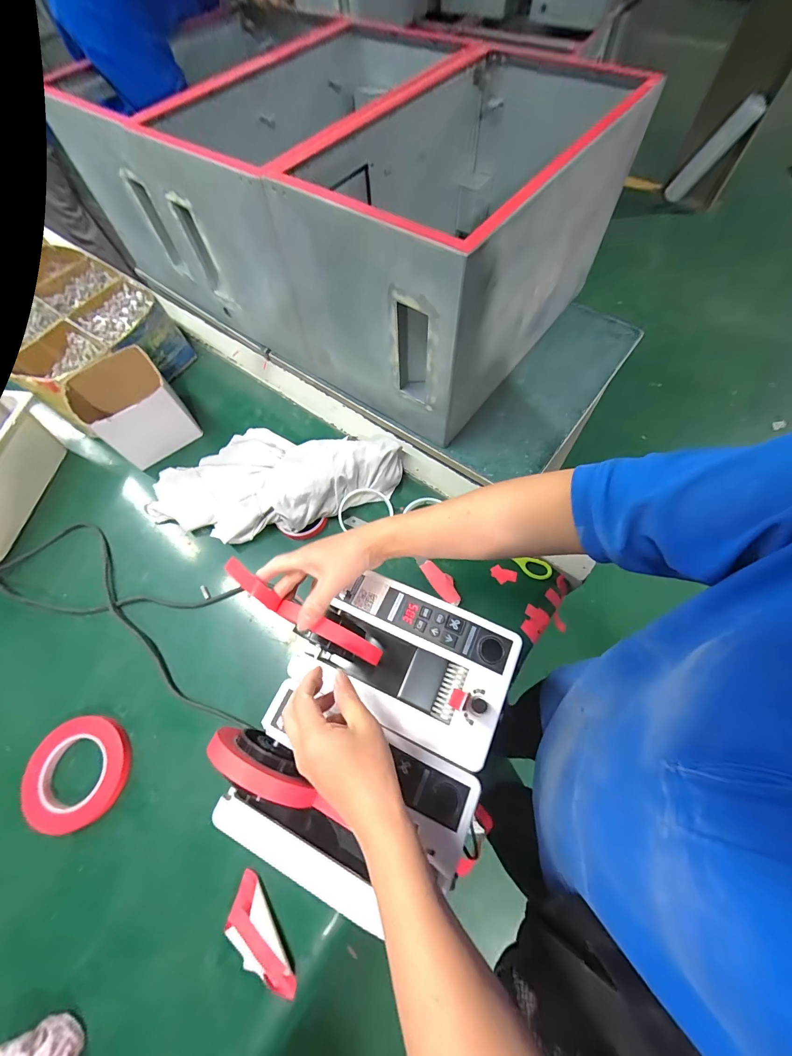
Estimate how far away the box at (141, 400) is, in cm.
64.6
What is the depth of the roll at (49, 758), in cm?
47.4
